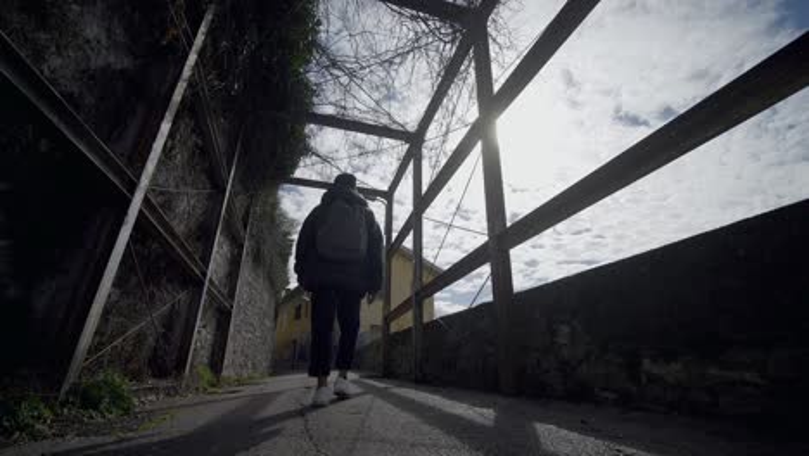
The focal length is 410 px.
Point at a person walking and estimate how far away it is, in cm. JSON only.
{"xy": [337, 278], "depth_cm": 302.9}
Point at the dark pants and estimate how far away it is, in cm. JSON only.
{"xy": [325, 325], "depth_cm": 299.6}
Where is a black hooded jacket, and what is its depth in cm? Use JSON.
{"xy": [332, 270], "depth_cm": 303.6}
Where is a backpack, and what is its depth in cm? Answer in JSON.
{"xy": [343, 232], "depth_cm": 307.7}
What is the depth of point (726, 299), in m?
1.82
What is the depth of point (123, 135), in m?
2.59
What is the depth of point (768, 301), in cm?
170.8
